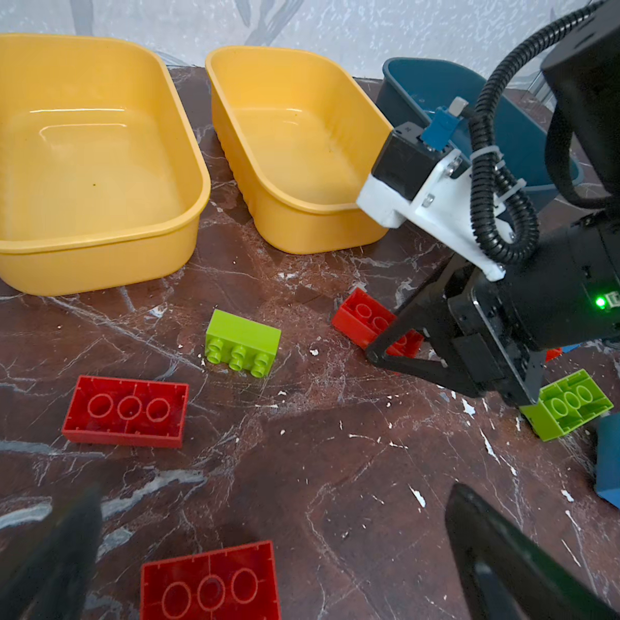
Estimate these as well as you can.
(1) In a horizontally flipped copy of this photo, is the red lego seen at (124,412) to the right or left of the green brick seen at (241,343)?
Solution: right
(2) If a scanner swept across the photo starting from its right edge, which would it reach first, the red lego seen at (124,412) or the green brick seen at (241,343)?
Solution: the green brick
